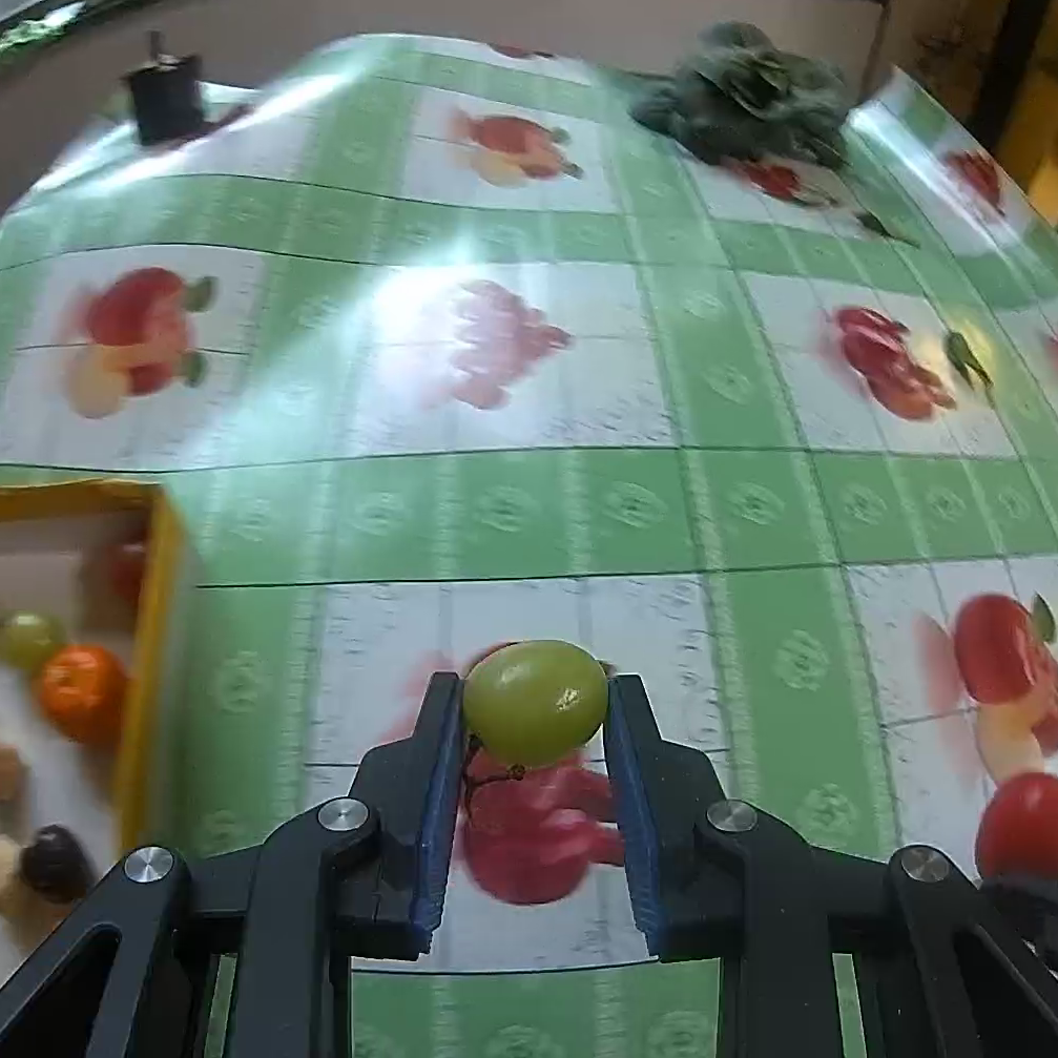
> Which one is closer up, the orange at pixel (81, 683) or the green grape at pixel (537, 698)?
The green grape.
